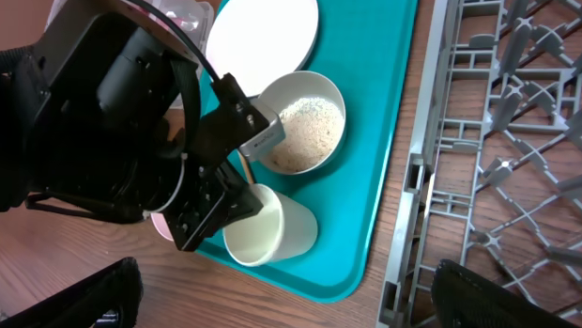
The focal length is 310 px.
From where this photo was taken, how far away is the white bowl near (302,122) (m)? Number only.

0.374

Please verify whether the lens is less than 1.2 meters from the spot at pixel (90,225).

Yes

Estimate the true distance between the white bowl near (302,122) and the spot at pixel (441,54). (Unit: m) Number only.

0.170

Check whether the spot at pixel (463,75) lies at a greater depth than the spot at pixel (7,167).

Yes

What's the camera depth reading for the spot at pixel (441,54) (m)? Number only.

0.249

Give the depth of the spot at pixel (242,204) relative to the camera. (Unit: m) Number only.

0.270

